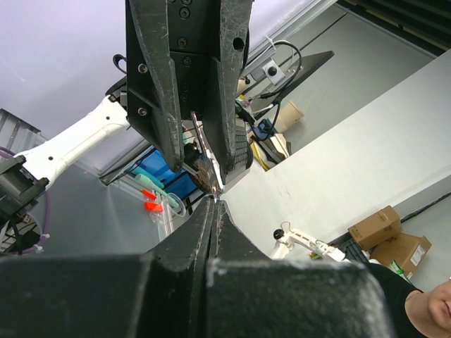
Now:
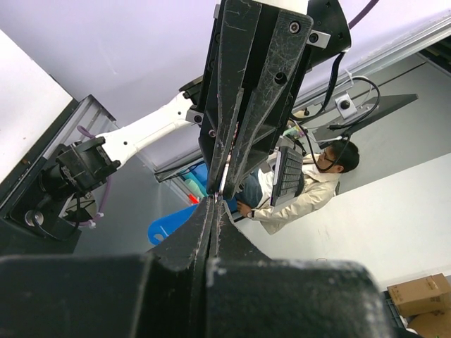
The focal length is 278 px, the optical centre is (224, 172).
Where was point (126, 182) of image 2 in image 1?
[68, 194]
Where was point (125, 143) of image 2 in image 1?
[51, 158]
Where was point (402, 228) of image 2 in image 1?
[352, 173]
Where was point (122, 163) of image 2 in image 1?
[51, 180]
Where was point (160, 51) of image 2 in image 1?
[69, 48]
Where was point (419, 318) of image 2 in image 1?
[378, 248]
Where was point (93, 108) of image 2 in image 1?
[9, 124]
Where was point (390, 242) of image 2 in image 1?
[344, 188]
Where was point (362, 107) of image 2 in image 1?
[289, 70]
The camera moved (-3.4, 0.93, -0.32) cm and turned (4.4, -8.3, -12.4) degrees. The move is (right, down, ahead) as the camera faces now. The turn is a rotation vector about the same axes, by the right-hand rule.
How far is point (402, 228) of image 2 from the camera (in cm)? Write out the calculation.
Same point in image 1: (352, 173)
Lens distortion: small
Without the rotation = (352, 173) rotated by (-4.4, 8.3, 12.4) degrees = (400, 230)
Shift in x = 400 − 402 = -2 px, too small to triangulate
Estimated depth ≈ 207.4 cm
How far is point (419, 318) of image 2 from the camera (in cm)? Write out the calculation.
Same point in image 1: (378, 248)
Lens distortion: small
Without the rotation = (378, 248) rotated by (-4.4, 8.3, 12.4) degrees = (415, 320)
Shift in x = 415 − 419 = -4 px, too small to triangulate
Estimated depth ≈ 183.4 cm
